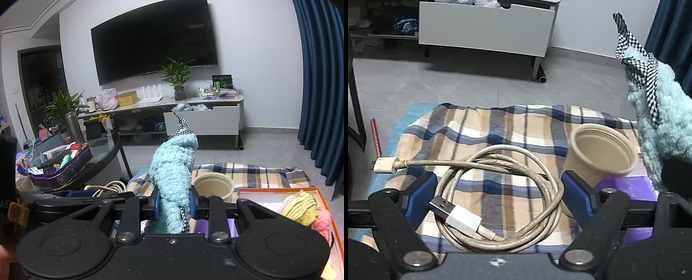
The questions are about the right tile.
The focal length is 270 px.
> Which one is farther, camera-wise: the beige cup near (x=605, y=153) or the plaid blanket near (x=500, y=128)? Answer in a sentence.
From the camera's viewpoint, the farther of the beige cup near (x=605, y=153) and the plaid blanket near (x=500, y=128) is the plaid blanket.
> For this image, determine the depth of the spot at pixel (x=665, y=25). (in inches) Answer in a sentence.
The spot at pixel (x=665, y=25) has a depth from the camera of 54.3 inches.
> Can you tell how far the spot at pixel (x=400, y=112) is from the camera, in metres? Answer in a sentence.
In camera coordinates, the spot at pixel (x=400, y=112) has a depth of 1.068 metres.
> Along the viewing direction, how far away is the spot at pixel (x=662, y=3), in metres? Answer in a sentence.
From the lens, the spot at pixel (x=662, y=3) is about 1.358 metres away.
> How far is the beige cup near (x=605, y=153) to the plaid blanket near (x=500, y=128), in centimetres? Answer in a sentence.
The actual distance between the beige cup near (x=605, y=153) and the plaid blanket near (x=500, y=128) is close to 18.5 centimetres.
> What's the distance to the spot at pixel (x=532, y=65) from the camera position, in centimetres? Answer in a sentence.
From the lens, the spot at pixel (x=532, y=65) is about 156.3 centimetres away.
